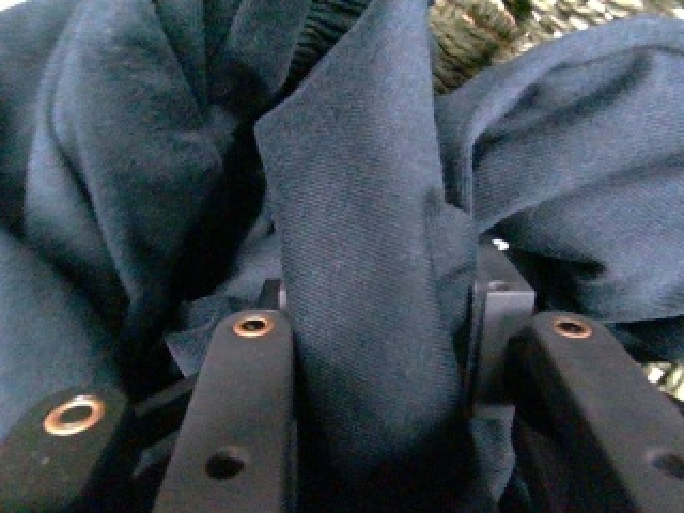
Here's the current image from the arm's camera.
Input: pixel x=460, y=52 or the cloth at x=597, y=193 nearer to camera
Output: the cloth at x=597, y=193
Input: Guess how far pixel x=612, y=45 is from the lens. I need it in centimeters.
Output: 9.4 cm
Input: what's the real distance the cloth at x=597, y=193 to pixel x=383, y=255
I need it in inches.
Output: 2.2 in
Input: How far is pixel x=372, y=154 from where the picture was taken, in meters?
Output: 0.077 m
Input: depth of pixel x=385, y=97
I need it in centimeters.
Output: 7.7 cm
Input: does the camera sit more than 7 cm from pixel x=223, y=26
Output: yes
